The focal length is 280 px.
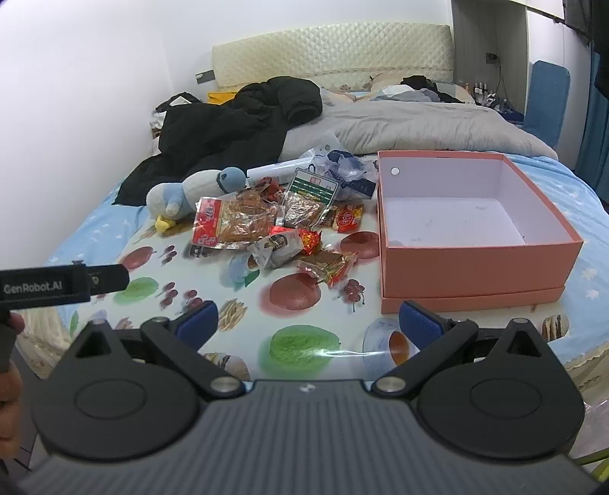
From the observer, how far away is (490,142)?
2.461ft

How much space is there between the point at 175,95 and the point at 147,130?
452mm

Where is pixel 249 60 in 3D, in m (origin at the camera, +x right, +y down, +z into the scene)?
(-0.444, -1.299, 1.763)

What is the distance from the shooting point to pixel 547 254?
0.885 ft

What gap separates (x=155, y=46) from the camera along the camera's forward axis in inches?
64.70

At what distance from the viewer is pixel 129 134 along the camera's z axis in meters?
1.53

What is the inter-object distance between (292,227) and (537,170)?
775 millimetres

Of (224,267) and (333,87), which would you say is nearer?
(224,267)

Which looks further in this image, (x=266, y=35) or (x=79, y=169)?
(x=266, y=35)

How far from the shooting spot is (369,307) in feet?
1.30

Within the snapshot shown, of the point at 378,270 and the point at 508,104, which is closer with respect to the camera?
the point at 378,270

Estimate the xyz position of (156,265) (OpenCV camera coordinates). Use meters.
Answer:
(-0.325, 0.063, 0.536)

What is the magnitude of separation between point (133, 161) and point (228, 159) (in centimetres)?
124.6

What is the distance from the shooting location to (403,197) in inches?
24.50

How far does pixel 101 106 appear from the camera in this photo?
121.5 centimetres

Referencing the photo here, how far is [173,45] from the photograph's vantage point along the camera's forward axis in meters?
1.75

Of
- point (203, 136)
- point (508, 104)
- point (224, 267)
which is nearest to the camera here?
point (224, 267)

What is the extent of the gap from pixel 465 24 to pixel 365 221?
201.8 cm

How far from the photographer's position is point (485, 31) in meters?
1.38

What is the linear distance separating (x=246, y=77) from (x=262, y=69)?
0.447 ft

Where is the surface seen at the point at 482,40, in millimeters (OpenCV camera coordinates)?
(1308, -1480, 1431)

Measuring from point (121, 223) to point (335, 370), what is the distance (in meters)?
0.75

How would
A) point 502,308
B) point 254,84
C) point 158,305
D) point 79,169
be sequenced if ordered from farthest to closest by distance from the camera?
point 79,169 → point 254,84 → point 158,305 → point 502,308
